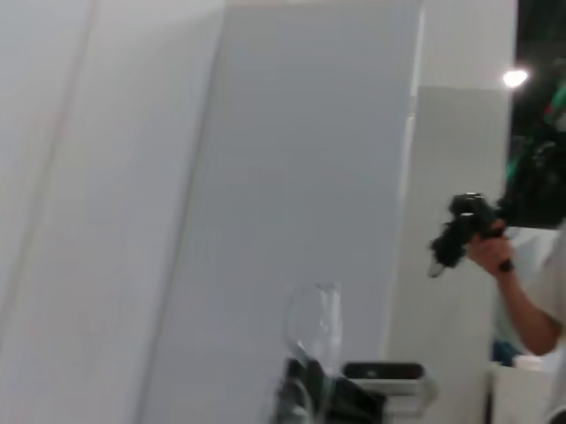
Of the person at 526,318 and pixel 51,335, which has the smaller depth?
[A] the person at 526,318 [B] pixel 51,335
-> B
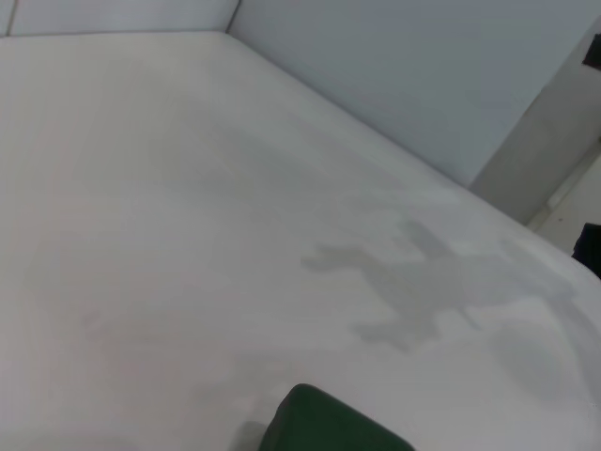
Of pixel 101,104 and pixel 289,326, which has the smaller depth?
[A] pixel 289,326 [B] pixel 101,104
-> A
